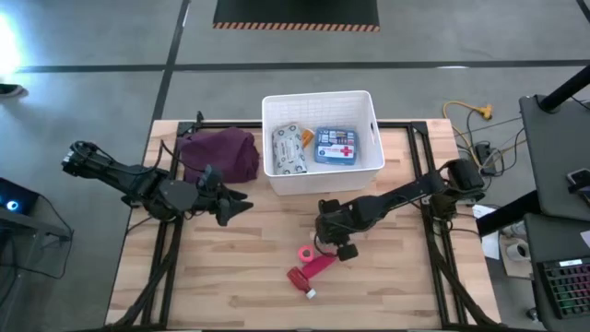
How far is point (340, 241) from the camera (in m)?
0.893
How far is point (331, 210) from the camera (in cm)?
91.5
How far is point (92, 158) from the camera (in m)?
0.674
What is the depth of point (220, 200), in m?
0.653
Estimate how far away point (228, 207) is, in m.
0.645
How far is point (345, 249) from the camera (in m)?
0.872
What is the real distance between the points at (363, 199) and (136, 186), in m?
0.532
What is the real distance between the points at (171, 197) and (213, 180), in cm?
11.6
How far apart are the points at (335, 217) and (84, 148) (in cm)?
63.0
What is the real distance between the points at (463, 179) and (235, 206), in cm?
53.6
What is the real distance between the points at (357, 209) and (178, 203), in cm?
43.0
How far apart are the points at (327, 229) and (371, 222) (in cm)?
11.4
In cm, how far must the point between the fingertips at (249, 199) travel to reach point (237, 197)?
3.6
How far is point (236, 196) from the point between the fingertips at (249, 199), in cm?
3.8
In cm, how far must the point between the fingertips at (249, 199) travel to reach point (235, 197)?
4.0
